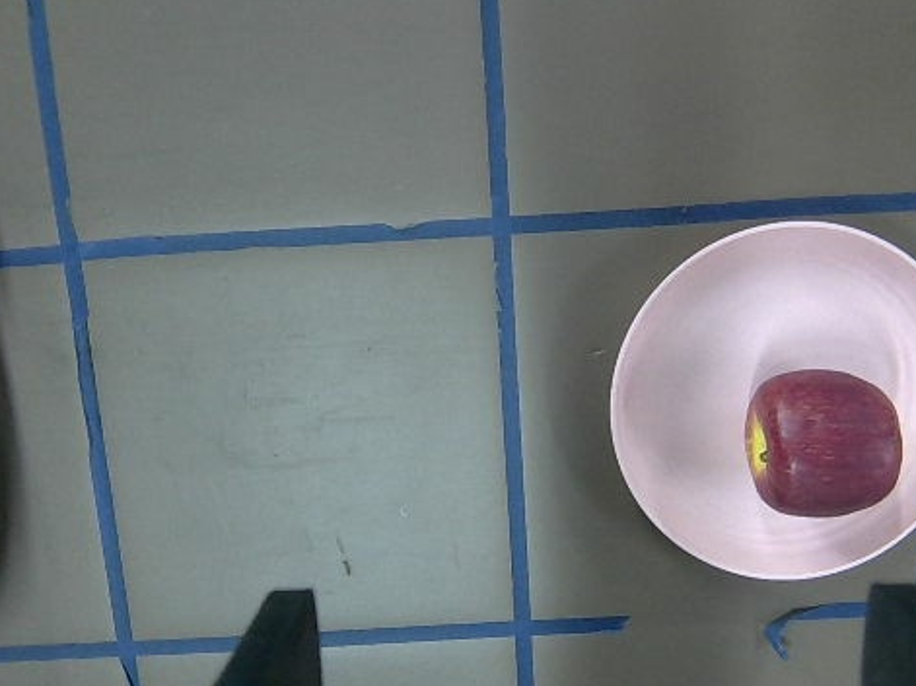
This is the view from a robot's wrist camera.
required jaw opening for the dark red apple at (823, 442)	7 cm
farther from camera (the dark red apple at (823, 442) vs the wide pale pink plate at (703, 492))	the wide pale pink plate
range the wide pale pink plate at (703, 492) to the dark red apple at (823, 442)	9 cm
